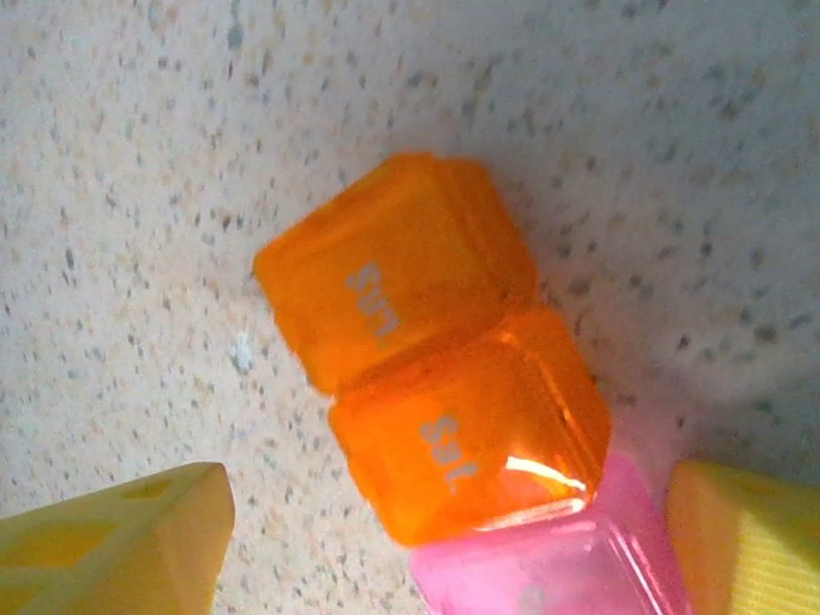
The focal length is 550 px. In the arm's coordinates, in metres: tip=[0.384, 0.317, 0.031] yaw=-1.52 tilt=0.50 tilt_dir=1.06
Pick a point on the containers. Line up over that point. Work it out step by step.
Containers: at (438, 366)
Spot straight below the gripper: (447, 490)
Error right in the image ~ 0.000 m
Error up in the image ~ 0.023 m
Image right, in the arm's axes = (cos(yaw), sin(yaw)) = (cos(-1.52), sin(-1.52)) = (0.051, -0.999)
Image up, in the arm's axes = (-sin(yaw), cos(yaw)) = (0.999, 0.051)
Move = error right * image right + error up * image up = 0.000 * (0.051, -0.999) + 0.023 * (0.999, 0.051) = (0.023, 0.001) m
New position = tip + move = (0.384, 0.317) + (0.023, 0.001) = (0.407, 0.318) m
Distance to move = sqrt(0.023**2 + 0.001**2) = 0.023 m
Lined up to begin with (within 0.02 m)? 0.023 >= 0.02, so no
